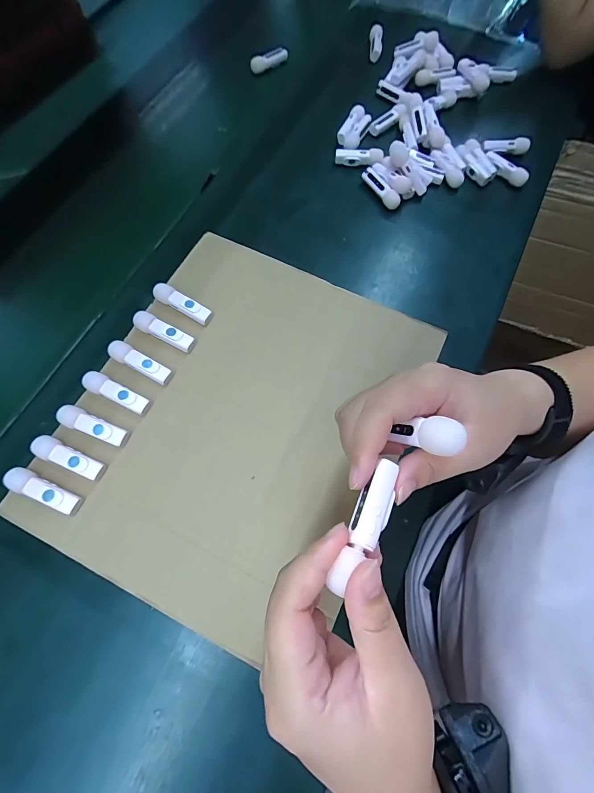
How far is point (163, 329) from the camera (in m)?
0.346
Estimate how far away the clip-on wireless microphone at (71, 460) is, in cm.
31.1
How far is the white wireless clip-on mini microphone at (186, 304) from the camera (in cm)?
36.5
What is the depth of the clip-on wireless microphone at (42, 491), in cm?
30.0
